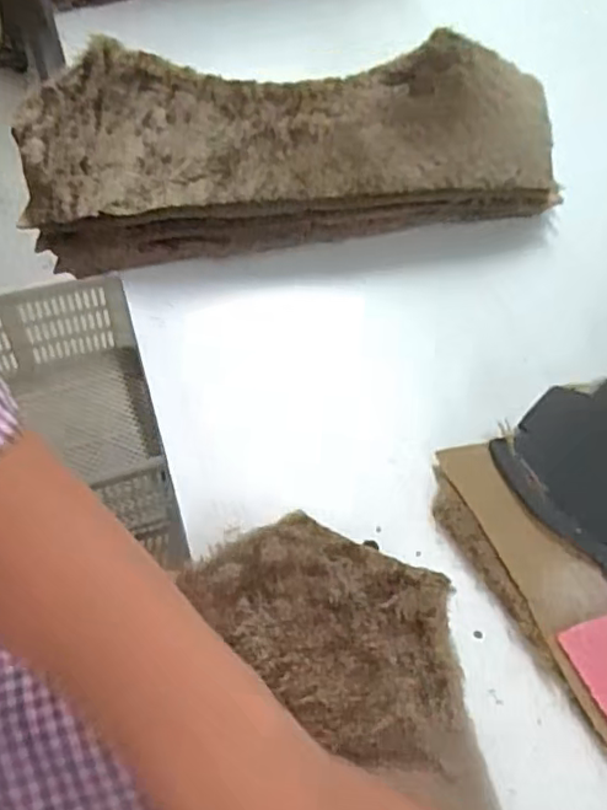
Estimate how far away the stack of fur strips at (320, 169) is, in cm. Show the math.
Edges: (23, 166), (545, 93)
Real span ≈ 34.6 cm
Span in pixels = √((545 − 23)² + (166 − 93)²) = 527 px
Focal length ≈ 710 px
Distance from the camera = focal length × real span ÷ span in pixels = 710 × 34.6 ÷ 527 = 46.6 cm
